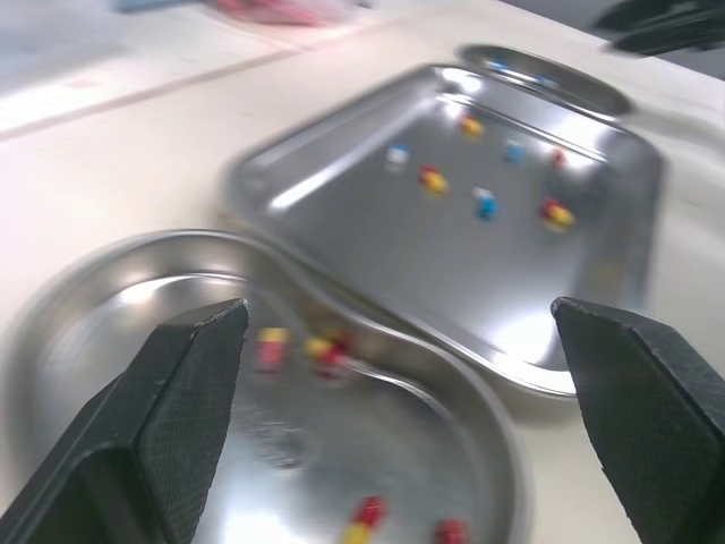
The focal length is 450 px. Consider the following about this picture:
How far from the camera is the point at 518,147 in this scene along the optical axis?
346 millimetres

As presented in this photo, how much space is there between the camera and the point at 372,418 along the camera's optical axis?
161mm

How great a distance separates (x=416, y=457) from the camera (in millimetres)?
152

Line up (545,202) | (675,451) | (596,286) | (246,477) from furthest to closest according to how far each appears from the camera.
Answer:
(545,202) → (596,286) → (246,477) → (675,451)

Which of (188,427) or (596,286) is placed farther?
(596,286)

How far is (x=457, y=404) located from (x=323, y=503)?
5.7 cm

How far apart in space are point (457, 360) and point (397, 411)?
29 mm

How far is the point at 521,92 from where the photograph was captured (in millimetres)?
387

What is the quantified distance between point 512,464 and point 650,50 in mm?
381

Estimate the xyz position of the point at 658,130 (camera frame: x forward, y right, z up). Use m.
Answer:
(0.432, 0.288, 0.140)

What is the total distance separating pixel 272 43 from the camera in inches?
16.29

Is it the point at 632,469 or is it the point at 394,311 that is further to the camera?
the point at 394,311

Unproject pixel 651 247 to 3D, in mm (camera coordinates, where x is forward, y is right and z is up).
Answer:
(239, 155, 14)

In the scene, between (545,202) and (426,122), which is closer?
(545,202)

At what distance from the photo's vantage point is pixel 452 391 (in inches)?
6.42

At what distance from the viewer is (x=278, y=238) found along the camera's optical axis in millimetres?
197

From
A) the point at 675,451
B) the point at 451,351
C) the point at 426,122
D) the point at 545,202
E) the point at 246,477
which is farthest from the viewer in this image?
the point at 426,122

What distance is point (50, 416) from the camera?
0.437 ft

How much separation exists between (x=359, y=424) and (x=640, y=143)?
33.2 cm

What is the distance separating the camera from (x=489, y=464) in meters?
0.147

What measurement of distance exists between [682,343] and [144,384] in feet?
0.271

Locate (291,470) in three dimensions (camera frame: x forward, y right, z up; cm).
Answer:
(14.5, -2.4, -6.4)

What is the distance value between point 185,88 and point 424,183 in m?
0.185
